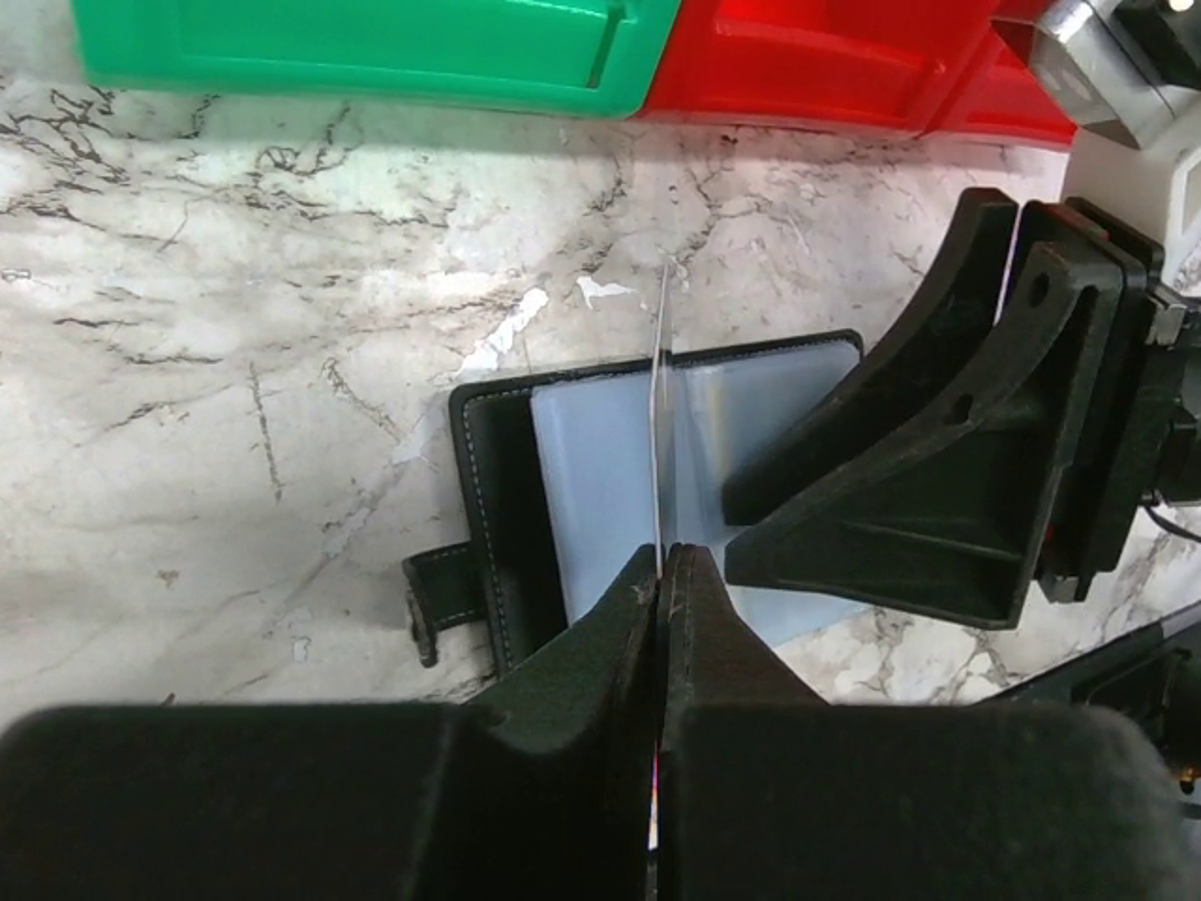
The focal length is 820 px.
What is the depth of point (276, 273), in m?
0.188
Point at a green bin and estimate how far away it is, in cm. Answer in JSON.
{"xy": [509, 55], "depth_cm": 18.5}
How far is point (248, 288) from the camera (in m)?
0.185
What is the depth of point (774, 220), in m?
0.284
